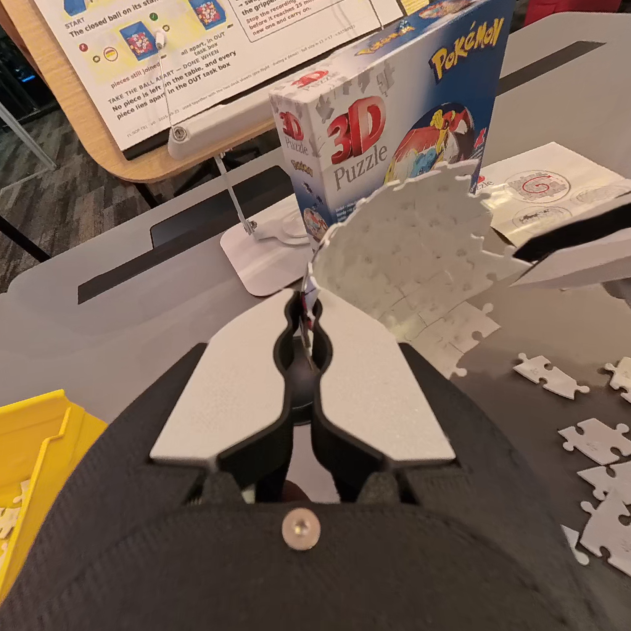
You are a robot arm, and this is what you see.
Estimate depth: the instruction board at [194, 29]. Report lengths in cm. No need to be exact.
26 centimeters
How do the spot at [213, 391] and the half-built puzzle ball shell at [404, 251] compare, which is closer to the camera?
the spot at [213, 391]
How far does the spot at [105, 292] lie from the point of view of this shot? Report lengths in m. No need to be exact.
0.45 meters
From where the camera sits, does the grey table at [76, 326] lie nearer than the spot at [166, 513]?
no
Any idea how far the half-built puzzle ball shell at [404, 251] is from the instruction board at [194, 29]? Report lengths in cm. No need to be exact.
27 centimeters
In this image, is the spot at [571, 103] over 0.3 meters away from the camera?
yes
